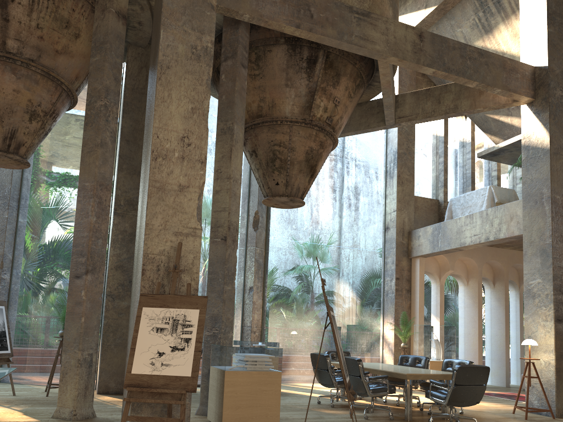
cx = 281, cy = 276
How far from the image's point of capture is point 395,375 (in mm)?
7294

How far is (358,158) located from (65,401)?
53.2 meters

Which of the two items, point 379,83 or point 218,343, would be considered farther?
point 379,83

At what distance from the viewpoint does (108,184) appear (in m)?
6.63

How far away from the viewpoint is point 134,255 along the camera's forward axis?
610cm

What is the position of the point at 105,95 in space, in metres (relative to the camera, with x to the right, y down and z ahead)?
(-2.40, -2.46, 6.59)

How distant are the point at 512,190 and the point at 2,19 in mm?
10560

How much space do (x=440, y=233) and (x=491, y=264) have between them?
3.11 meters

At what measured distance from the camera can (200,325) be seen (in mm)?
4723

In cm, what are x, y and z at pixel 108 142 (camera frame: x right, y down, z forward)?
(-237, -184, 663)

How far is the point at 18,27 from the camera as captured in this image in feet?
22.0

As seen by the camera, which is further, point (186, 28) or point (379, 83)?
point (379, 83)

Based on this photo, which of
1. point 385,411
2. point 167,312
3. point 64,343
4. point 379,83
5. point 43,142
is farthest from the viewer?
point 43,142

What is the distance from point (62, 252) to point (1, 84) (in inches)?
1287

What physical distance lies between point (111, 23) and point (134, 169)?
8.42ft

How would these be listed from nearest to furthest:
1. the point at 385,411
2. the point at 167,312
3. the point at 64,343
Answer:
1. the point at 167,312
2. the point at 64,343
3. the point at 385,411

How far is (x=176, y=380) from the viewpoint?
453cm

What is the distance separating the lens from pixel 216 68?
8.85 meters

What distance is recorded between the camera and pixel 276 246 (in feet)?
170

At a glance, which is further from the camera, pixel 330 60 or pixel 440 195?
pixel 440 195

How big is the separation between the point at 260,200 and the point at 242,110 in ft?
14.1

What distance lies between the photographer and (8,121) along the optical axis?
7.06 m

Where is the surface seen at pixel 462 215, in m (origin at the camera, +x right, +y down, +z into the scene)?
(4.47, -1.50, 11.93)
